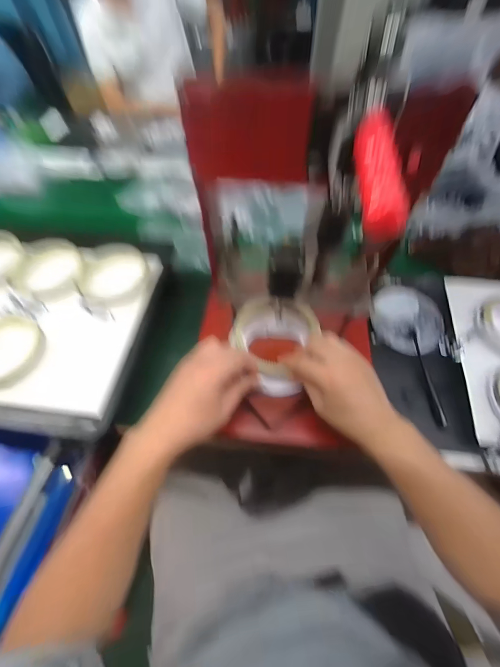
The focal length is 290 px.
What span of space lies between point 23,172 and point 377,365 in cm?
108.9

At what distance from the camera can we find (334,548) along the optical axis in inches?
23.90

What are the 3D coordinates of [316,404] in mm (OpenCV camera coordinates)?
(81, 87, 356)

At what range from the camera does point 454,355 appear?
19.32 inches

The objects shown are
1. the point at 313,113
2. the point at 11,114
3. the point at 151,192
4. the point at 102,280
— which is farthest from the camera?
the point at 11,114

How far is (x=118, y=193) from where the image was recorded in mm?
799

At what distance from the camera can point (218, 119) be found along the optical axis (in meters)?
0.262

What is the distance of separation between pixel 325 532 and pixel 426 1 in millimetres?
2713

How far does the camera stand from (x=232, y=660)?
0.338 m

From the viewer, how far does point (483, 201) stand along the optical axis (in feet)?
2.196

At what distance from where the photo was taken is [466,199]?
69.7 centimetres

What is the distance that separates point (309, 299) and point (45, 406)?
448 millimetres

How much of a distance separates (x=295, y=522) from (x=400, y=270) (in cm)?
60.6

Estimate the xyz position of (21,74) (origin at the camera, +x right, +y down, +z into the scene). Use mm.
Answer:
(-962, -1089, 1217)

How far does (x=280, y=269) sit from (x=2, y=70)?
167.0 cm

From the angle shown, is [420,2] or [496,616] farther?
[420,2]

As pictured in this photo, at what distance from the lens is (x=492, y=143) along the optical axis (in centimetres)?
62.9

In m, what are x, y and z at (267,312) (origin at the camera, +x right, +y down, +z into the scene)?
(0.027, -0.032, 0.438)

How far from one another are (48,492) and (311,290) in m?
0.545

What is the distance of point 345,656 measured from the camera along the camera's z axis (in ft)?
1.068

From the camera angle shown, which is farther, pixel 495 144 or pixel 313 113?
pixel 495 144

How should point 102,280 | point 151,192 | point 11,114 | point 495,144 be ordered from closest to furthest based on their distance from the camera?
point 102,280 < point 495,144 < point 151,192 < point 11,114

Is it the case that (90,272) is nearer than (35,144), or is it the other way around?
(90,272)
